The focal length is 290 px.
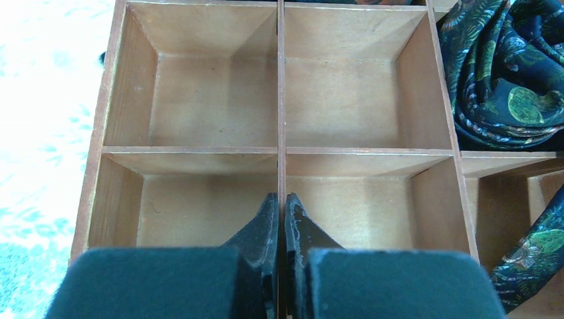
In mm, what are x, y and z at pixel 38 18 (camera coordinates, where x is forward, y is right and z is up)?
(329, -285, 167)

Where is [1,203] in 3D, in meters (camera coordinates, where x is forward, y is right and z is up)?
(0.321, -0.319, -0.046)

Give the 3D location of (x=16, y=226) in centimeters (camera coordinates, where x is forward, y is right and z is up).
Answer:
(32.2, -30.3, -7.2)

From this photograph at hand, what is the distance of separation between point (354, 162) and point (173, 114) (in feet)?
0.370

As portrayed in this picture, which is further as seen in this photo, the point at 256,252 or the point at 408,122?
the point at 408,122

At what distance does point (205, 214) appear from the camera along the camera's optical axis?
16.7cm

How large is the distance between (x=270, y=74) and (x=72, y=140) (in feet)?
0.910

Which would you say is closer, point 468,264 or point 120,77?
point 468,264

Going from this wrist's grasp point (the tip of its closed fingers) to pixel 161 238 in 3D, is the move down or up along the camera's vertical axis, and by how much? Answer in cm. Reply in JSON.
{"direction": "down", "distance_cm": 2.4}

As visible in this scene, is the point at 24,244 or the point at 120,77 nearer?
the point at 120,77

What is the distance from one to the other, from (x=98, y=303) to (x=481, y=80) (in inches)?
6.80

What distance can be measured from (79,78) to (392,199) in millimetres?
364

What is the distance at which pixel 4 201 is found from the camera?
321 millimetres

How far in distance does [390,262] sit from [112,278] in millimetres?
31

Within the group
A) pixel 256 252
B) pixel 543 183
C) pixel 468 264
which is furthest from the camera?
pixel 543 183

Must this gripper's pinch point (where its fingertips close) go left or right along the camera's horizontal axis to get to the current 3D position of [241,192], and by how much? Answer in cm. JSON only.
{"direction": "left", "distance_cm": 2.5}

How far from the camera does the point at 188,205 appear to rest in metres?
0.167

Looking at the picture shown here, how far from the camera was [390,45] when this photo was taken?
18.0cm

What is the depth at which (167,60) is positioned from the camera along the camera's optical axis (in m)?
0.188

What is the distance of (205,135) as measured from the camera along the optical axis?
0.175 metres

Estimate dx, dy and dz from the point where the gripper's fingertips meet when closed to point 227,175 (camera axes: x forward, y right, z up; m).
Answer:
(0.019, -0.032, 0.011)

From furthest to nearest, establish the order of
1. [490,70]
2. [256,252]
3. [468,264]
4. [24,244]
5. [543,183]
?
[24,244], [543,183], [490,70], [256,252], [468,264]

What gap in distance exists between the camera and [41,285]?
1.060ft

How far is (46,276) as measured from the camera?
0.324 meters

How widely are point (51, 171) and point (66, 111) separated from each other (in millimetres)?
71

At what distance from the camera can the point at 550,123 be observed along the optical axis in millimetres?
132

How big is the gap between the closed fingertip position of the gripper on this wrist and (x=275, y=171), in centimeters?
1.8
